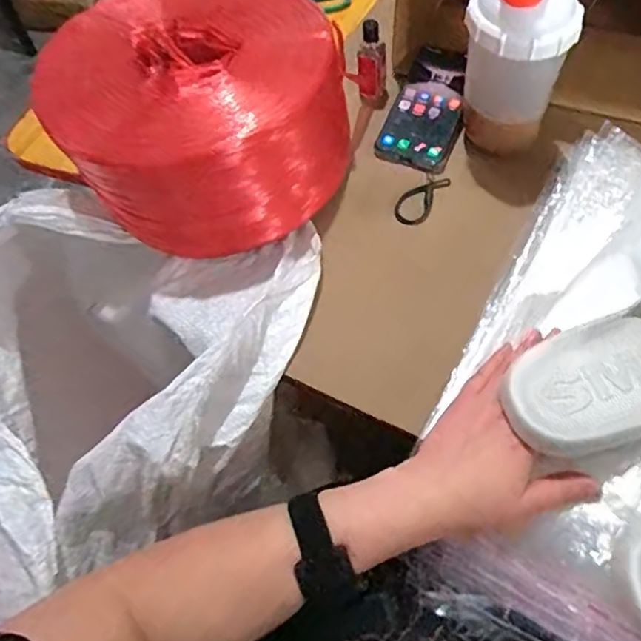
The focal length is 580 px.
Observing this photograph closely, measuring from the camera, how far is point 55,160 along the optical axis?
70.2 cm

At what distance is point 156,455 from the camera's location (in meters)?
0.483

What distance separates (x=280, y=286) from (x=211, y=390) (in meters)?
0.102

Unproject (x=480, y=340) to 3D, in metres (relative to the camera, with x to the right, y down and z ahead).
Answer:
(0.136, 0.016, 0.479)

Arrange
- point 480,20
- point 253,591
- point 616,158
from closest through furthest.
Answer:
point 253,591 < point 480,20 < point 616,158

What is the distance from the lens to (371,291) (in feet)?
1.783

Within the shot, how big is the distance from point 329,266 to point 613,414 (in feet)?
0.873

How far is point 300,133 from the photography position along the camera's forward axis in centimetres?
48.8

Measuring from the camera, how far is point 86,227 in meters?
0.562

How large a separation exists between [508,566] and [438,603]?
6.2 cm

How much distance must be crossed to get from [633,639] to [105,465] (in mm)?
400

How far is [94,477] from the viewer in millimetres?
491

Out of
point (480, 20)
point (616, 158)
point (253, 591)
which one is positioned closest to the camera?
point (253, 591)

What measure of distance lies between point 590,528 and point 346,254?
30.0 centimetres

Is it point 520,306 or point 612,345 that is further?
point 520,306

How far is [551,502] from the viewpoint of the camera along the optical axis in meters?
0.410

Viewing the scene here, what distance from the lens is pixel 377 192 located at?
0.565 metres

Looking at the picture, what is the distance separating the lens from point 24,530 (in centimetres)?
50.3

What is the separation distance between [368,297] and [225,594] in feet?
0.862

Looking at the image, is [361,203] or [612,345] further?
[361,203]

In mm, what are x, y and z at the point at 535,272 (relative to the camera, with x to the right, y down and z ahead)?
(189, -43, 484)

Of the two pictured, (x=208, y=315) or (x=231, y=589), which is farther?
(x=208, y=315)

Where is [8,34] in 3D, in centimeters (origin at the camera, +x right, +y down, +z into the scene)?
(-94.5, -88.7, 182.2)
